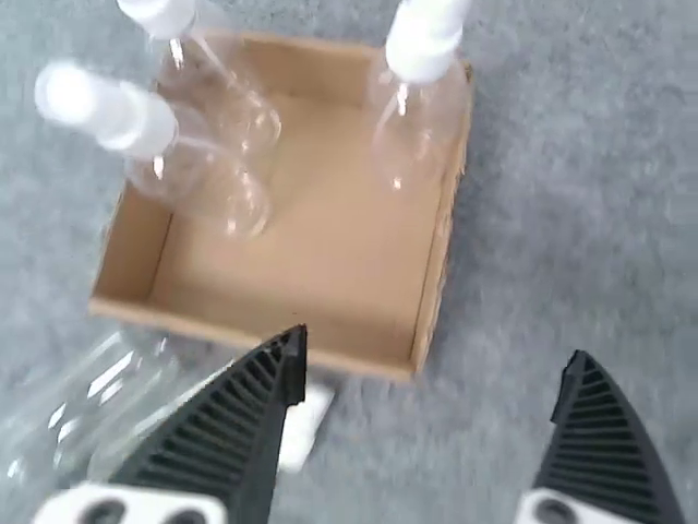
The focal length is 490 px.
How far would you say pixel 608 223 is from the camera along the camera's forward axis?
0.276 meters

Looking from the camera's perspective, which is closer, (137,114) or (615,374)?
(137,114)

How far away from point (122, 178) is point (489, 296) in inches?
9.29

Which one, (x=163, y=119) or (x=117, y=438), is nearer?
(x=163, y=119)

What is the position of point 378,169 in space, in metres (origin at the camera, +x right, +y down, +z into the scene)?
(0.011, -0.054, 0.286)

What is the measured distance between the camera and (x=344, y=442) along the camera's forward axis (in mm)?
259

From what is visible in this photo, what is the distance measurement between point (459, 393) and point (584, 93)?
0.638 ft

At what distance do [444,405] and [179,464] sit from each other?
0.198m

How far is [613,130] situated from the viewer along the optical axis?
0.953 ft

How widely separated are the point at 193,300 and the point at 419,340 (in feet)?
0.446

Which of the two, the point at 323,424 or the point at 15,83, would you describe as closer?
the point at 323,424

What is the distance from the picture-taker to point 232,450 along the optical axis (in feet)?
0.278

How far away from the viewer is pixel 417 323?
0.878 feet

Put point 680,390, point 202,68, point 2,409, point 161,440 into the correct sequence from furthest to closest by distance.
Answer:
point 2,409, point 680,390, point 202,68, point 161,440

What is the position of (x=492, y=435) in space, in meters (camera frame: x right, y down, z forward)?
(0.068, 0.088, 0.254)

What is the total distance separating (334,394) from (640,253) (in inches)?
7.25

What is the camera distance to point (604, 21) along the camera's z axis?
0.310 meters

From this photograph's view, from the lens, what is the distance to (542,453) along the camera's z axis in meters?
0.249

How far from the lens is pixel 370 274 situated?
27.9 centimetres

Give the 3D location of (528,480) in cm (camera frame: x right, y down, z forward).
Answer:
(8.4, 10.9, 24.7)

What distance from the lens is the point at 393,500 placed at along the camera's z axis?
0.820 feet

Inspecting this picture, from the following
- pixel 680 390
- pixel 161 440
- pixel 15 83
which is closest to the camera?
pixel 161 440

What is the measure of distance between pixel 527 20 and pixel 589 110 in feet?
0.242
